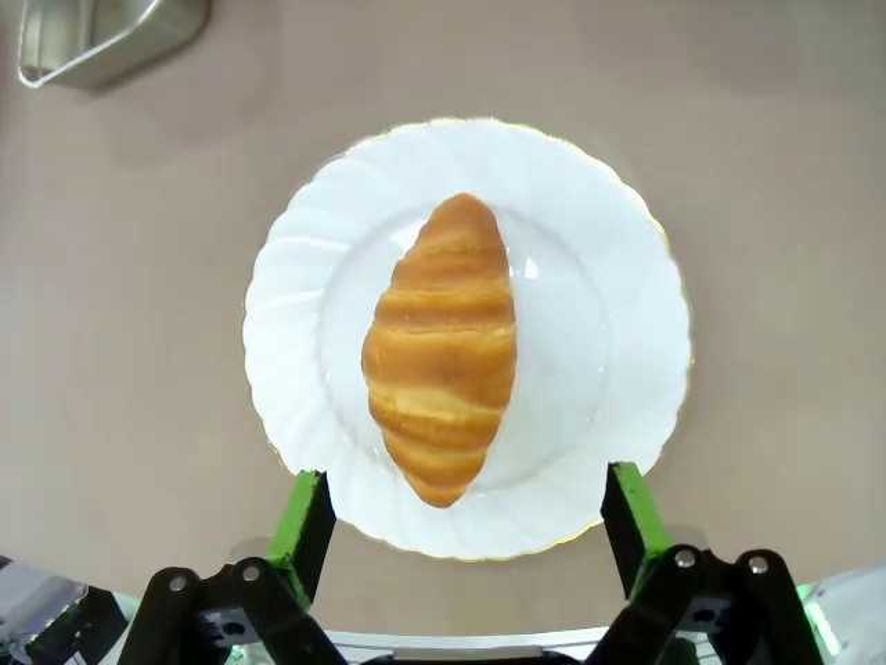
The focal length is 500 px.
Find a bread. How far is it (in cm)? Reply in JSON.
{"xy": [440, 348], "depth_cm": 20.3}
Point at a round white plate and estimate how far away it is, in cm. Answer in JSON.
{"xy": [609, 250], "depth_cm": 21.8}
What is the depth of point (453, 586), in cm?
28.0
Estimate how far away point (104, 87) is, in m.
0.24
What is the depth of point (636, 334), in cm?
22.4
